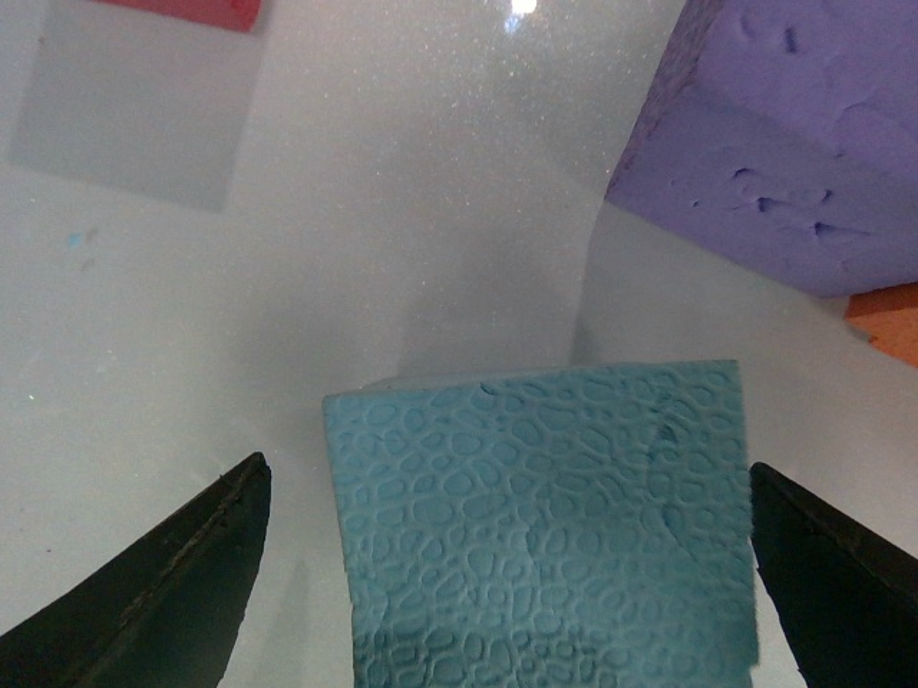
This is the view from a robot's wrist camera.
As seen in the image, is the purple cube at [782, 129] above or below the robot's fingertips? The purple cube at [782, 129] appears above the robot's fingertips in the image.
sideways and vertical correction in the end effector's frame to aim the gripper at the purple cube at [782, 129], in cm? The gripper should go 3.6 cm to the right and 5.7 cm up.
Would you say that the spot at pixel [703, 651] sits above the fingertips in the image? No.
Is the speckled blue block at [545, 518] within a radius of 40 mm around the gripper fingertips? yes
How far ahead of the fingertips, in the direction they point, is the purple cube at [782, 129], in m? About 0.006 m along the axis.
